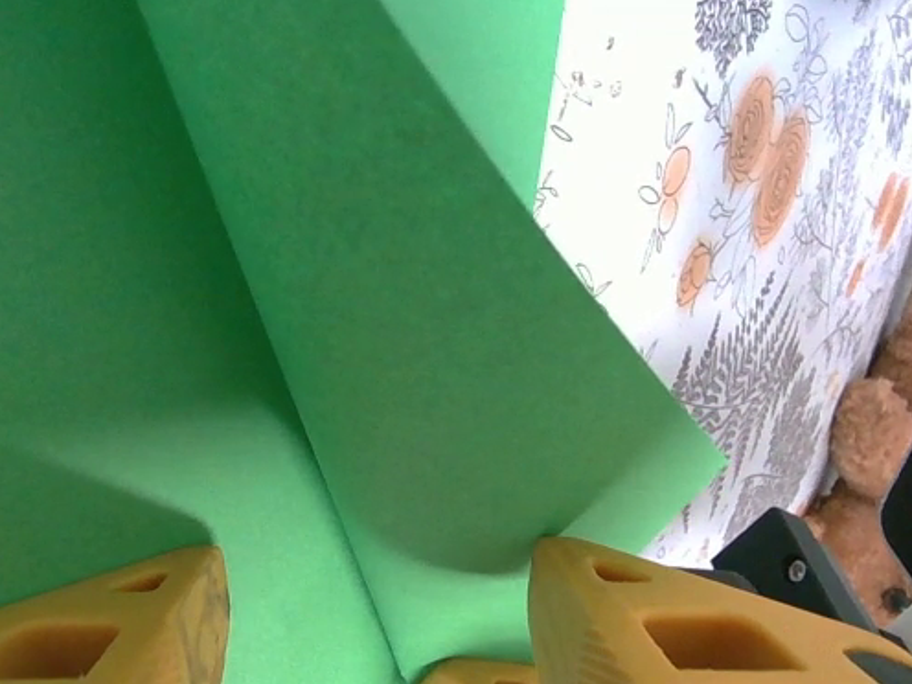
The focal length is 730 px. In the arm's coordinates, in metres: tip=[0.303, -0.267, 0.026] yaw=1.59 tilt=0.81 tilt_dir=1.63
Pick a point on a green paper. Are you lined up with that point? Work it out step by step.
Green paper: pixel (475, 401)
Spot straight below the gripper: (298, 523)
Gap right in the picture ≈ 0.008 m
Gap up in the picture ≈ 0.027 m
Picture right, in the arm's axes = (cos(yaw), sin(yaw)) = (cos(1.59), sin(1.59)) = (-0.019, 1.000)
Picture up, in the arm's axes = (-sin(yaw), cos(yaw)) = (-1.000, -0.019)
Move = gap right * picture right + gap up * picture up = 0.008 * (-0.019, 1.000) + 0.027 * (-1.000, -0.019) = (-0.027, 0.007) m
Target = tip + move = (0.303, -0.267) + (-0.027, 0.007) = (0.276, -0.260) m
Distance to move = sqrt((-0.027)^2 + 0.007^2) = 0.028 m
Lined up (within 0.02 m)? 0.028 >= 0.02, so no
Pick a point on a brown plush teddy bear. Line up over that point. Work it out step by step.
Brown plush teddy bear: pixel (883, 409)
Spot straight below the gripper: (298, 523)
Gap right in the picture ≈ 0.417 m
Gap up in the picture ≈ -0.162 m (as if seen from straight overhead; perspective puts the point's pixel above the landing spot)
Picture right, in the arm's axes = (cos(yaw), sin(yaw)) = (cos(1.59), sin(1.59)) = (-0.019, 1.000)
Picture up, in the arm's axes = (-sin(yaw), cos(yaw)) = (-1.000, -0.019)
Move = gap right * picture right + gap up * picture up = 0.417 * (-0.019, 1.000) + (-0.162) * (-1.000, -0.019) = (0.154, 0.420) m
Target = tip + move = (0.303, -0.267) + (0.154, 0.420) = (0.457, 0.153) m
Distance to move = sqrt(0.154^2 + 0.420^2) = 0.447 m
Already lined up (within 0.02 m)? 0.447 >= 0.02, so no
